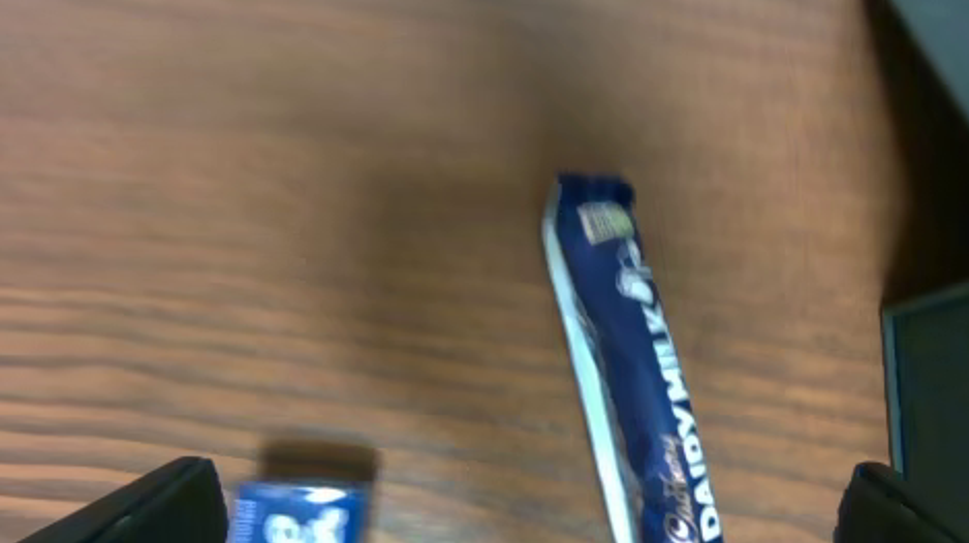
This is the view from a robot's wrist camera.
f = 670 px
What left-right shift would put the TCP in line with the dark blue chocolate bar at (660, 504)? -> right: 4.1 cm
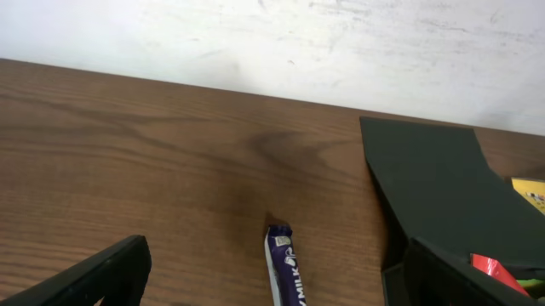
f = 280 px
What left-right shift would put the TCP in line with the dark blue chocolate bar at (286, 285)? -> right: 1.3 cm
